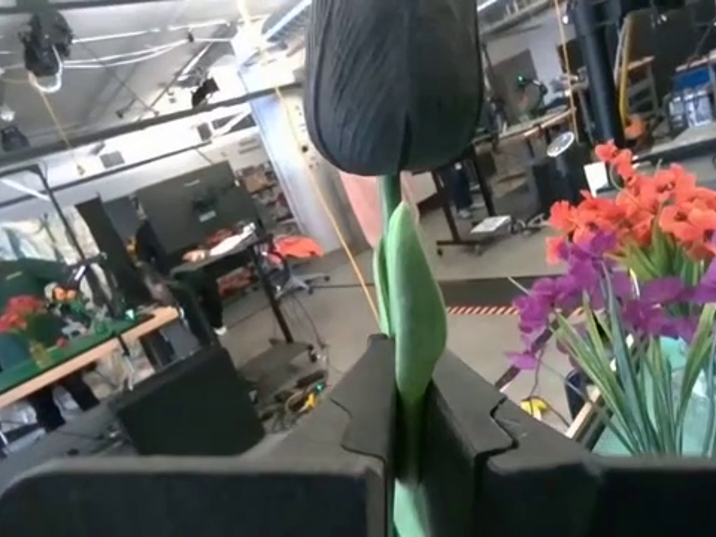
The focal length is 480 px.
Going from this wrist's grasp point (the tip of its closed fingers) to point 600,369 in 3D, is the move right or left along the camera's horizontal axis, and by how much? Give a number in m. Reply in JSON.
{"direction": "right", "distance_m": 0.159}

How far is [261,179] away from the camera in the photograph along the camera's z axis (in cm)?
520.6

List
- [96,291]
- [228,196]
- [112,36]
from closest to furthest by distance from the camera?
[96,291] < [228,196] < [112,36]

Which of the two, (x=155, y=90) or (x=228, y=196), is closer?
(x=228, y=196)

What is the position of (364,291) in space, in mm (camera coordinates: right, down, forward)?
(63, 226, 4698)

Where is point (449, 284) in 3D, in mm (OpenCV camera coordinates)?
(781, 135, 4132)

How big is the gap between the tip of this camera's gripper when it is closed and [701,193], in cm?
36.3

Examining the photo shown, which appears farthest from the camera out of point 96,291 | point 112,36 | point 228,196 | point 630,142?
point 112,36

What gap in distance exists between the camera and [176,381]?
8.223 ft

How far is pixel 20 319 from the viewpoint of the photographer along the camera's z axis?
100.23 inches

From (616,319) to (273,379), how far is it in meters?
3.337

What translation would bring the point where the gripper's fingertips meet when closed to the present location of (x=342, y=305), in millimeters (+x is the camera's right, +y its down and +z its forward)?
(-158, 322, 4403)

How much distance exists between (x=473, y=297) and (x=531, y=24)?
2.925 m

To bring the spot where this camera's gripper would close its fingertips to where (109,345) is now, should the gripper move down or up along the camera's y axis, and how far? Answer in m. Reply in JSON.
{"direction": "down", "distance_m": 0.380}

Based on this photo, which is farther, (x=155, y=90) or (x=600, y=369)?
(x=155, y=90)

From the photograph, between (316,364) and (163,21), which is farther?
(163,21)

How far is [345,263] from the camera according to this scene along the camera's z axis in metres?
5.826

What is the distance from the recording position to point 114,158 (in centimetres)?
449.2

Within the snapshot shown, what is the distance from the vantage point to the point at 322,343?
12.564ft

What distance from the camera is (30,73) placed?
154.80 inches

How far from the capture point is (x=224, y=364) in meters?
2.687

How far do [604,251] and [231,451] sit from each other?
274.0 cm

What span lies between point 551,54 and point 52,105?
4666mm

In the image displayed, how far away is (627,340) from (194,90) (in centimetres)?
529.9

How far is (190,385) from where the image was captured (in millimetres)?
2555

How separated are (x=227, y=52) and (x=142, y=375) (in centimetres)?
368.5

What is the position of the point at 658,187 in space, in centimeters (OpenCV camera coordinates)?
(23.4, -6.3, 37.4)
